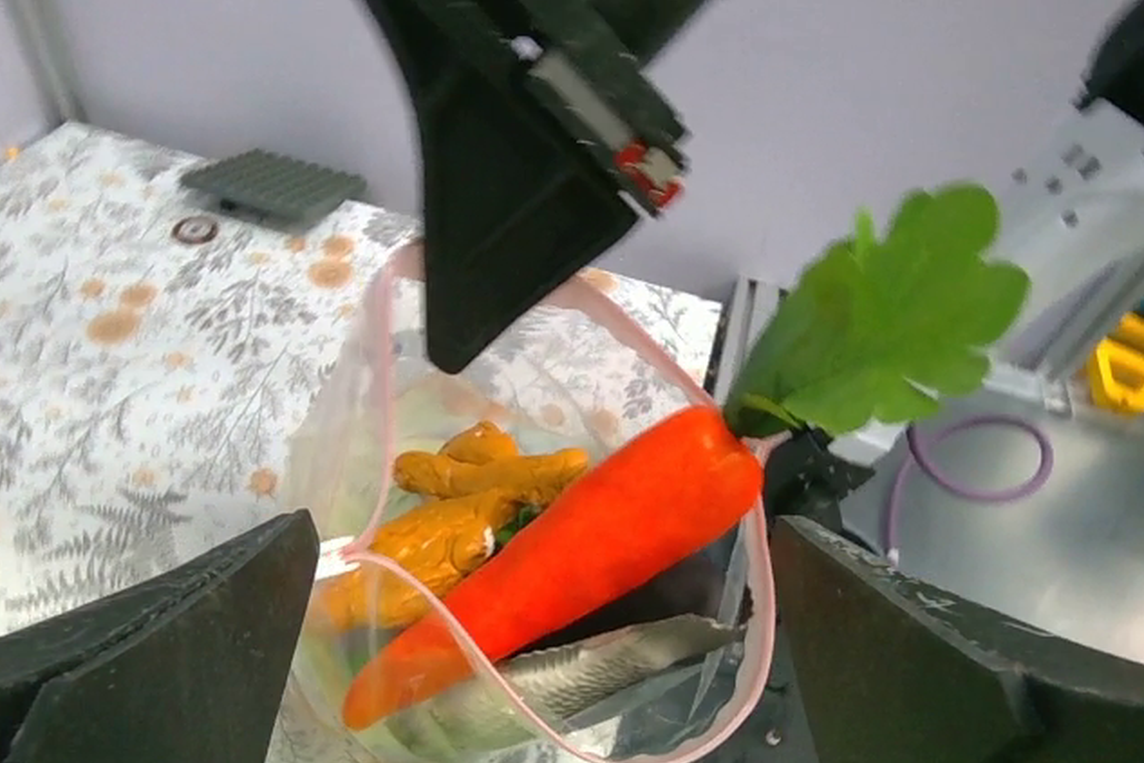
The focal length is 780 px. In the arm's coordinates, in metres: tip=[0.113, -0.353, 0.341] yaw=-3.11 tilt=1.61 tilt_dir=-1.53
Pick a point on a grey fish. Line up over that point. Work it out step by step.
Grey fish: at (577, 671)
Going straight down, the gripper lands: below the image
Gap right in the image ≈ 0.026 m
Gap up in the image ≈ 0.031 m
Image right, in the arm's axes = (cos(yaw), sin(yaw)) = (cos(-3.11), sin(-3.11)) = (-1.000, -0.032)
Image up, in the arm's axes = (-sin(yaw), cos(yaw)) = (0.032, -1.000)
Move = gap right · image right + gap up · image up = 0.026 · (-1.000, -0.032) + 0.031 · (0.032, -1.000) = (-0.025, -0.032) m
New position = tip + move = (0.113, -0.353) + (-0.025, -0.032) = (0.088, -0.385) m
Length of the move = √((-0.025)² + (-0.032)²) = 0.041 m
Already lined up (within 0.02 m)? 0.041 ≥ 0.02, so no
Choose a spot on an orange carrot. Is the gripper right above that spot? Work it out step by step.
Orange carrot: at (577, 536)
Going straight down, the gripper lands: below the image
Gap right in the image ≈ 0.020 m
Gap up in the image ≈ 0.053 m
Image right, in the arm's axes = (cos(yaw), sin(yaw)) = (cos(-3.11), sin(-3.11)) = (-1.000, -0.032)
Image up, in the arm's axes = (-sin(yaw), cos(yaw)) = (0.032, -1.000)
Move = gap right · image right + gap up · image up = 0.020 · (-1.000, -0.032) + 0.053 · (0.032, -1.000) = (-0.018, -0.054) m
New position = tip + move = (0.113, -0.353) + (-0.018, -0.054) = (0.095, -0.407) m
Length of the move = √((-0.018)² + (-0.054)²) = 0.057 m
Lined up (within 0.02 m)? 0.057 ≥ 0.02, so no
